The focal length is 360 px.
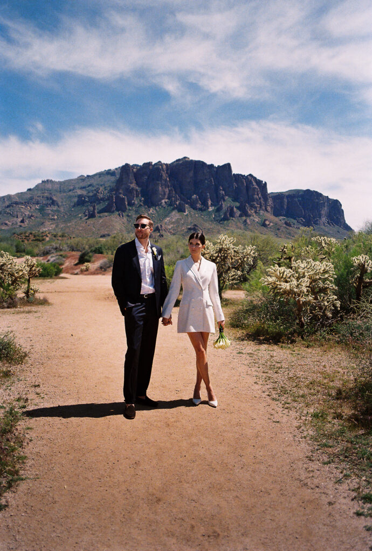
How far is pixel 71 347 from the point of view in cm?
724

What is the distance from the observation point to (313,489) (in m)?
2.93

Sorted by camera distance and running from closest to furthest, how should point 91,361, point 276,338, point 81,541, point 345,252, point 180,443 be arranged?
1. point 81,541
2. point 180,443
3. point 91,361
4. point 276,338
5. point 345,252

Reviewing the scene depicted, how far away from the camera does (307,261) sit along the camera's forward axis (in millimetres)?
8969

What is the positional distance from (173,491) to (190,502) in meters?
0.18

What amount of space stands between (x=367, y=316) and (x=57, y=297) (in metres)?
11.4

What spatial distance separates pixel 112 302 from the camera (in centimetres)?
1418

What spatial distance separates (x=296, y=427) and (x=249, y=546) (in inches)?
72.0

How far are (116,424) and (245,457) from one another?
1440 mm

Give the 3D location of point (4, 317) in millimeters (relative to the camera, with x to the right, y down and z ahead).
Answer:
(-5023, 1153, 9961)

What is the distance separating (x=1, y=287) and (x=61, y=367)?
287 inches

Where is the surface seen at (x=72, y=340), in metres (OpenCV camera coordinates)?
(-2.44, 1.41, 7.75)

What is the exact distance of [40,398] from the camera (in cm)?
466

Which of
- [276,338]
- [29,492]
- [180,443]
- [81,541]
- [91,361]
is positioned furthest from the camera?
[276,338]

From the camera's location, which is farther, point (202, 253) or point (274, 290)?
point (202, 253)

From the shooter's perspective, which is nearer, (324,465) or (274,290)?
(324,465)

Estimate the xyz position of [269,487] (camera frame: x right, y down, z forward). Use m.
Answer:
(0.69, 1.75, 2.98)

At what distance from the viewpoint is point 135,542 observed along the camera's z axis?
2.39 metres

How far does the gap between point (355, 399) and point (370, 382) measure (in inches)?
15.7

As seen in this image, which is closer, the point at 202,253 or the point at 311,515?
the point at 311,515

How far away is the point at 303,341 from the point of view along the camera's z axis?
7.51 meters

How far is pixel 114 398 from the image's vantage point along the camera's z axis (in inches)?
187

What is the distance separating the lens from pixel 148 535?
96.6 inches
